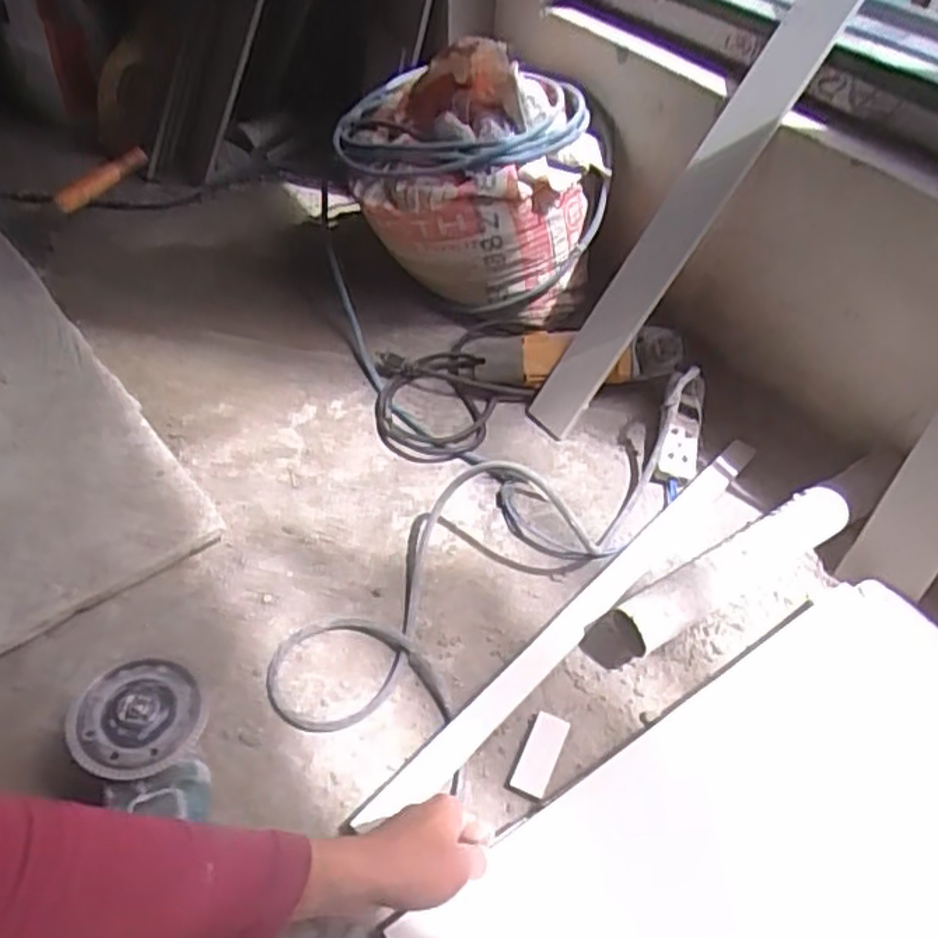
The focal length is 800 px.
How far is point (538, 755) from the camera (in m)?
0.68
